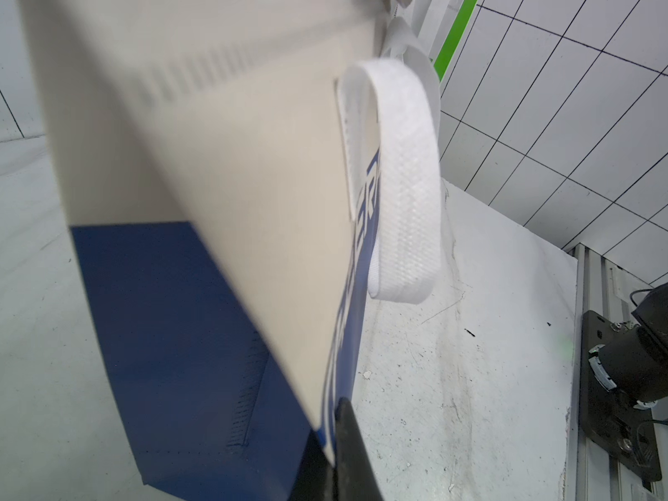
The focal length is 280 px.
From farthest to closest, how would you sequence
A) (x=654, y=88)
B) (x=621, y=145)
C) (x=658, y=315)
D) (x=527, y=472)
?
(x=621, y=145)
(x=654, y=88)
(x=658, y=315)
(x=527, y=472)

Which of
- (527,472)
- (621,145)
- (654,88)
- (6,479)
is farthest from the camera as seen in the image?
(621,145)

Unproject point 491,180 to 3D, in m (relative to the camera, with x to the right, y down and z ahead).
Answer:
(0.331, -0.137, 0.604)

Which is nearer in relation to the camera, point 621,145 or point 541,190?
point 621,145

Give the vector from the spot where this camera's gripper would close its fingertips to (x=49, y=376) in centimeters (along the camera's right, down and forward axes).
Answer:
(-20.9, 3.6, 10.7)

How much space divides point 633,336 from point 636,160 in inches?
12.21

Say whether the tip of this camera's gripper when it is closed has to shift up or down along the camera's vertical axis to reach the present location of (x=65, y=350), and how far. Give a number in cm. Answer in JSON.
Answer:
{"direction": "down", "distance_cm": 2.3}

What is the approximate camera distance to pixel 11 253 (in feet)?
0.83

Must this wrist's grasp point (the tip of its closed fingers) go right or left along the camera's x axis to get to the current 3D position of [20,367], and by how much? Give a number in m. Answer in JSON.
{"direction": "left", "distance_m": 0.229}

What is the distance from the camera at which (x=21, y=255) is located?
254 millimetres

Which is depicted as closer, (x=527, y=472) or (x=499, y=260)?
(x=527, y=472)

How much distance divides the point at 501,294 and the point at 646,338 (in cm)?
14.1

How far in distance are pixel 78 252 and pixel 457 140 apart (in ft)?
2.21

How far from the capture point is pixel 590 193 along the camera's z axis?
518mm

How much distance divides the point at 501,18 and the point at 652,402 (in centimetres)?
56.1

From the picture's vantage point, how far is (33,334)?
216 mm

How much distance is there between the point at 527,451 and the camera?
0.874 ft

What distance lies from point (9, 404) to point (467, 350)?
0.40m

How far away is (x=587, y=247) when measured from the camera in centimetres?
55.8

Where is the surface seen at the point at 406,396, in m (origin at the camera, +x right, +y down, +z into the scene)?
(0.068, 0.129, 0.267)

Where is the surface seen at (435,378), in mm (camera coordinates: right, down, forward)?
(103, 121, 289)

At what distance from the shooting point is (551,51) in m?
0.47

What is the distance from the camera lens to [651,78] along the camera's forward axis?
0.42 metres

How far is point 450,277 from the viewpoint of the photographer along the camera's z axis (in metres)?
0.40

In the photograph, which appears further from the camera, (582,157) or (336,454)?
(582,157)

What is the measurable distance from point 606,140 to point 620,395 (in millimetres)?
378

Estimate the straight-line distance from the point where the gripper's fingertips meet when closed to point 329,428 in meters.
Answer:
0.02
